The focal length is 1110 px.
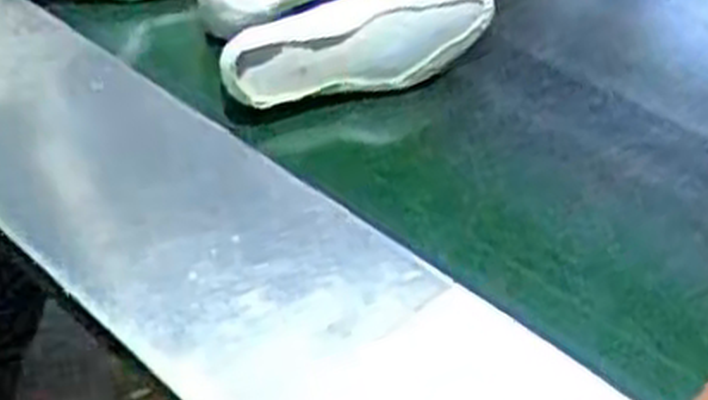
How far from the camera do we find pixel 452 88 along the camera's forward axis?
1.180 meters

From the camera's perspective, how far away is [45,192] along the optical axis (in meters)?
1.052

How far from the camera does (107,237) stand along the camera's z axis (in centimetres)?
98.8

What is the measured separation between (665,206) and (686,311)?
11.7 centimetres

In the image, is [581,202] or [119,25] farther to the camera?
[119,25]

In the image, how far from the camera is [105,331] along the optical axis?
90.9cm

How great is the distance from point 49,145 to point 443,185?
38.7cm

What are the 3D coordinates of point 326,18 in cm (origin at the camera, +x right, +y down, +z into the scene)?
(-2.9, -18.9, 114.4)

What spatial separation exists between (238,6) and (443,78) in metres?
0.253

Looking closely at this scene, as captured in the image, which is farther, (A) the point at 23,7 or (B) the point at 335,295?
(A) the point at 23,7

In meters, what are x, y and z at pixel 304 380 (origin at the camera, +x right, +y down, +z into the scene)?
(-0.041, 0.149, 0.929)

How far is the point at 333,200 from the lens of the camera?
3.382ft

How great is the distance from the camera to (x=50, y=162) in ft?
3.550

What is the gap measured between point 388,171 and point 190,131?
0.205 meters

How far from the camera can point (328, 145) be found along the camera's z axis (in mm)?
1153

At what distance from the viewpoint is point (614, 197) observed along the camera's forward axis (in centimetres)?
105.7

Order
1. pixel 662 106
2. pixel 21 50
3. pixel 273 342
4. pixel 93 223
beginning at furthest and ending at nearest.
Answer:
pixel 21 50, pixel 662 106, pixel 93 223, pixel 273 342

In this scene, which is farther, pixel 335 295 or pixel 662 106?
pixel 662 106

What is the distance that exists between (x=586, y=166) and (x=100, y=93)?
50.0 cm

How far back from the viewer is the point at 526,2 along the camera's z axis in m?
1.580

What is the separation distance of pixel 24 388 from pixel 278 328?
0.504 metres

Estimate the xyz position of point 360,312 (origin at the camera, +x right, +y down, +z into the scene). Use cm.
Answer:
(0.6, 9.3, 92.2)

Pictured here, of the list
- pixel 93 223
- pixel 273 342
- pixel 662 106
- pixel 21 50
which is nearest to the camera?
pixel 273 342
